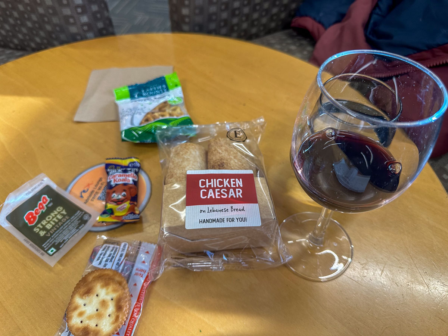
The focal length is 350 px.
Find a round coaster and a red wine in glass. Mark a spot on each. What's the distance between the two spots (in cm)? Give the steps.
Round coaster: at (96, 192), depth ≈ 36.6 cm
Red wine in glass: at (346, 170), depth ≈ 26.8 cm
Gap in the image plane ≈ 22.8 cm
Depth gap = 36.6 − 26.8 = 9.8 cm
Total distance = √(gap in the image plane² + depth gap²) = √(22.8² + 9.8²) = 24.8 cm
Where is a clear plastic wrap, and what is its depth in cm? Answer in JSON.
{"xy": [216, 199], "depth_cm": 31.7}
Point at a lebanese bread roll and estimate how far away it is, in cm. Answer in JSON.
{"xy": [226, 156], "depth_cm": 35.8}
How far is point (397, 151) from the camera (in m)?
0.272
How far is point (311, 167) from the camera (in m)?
0.282
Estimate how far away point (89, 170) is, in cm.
38.4
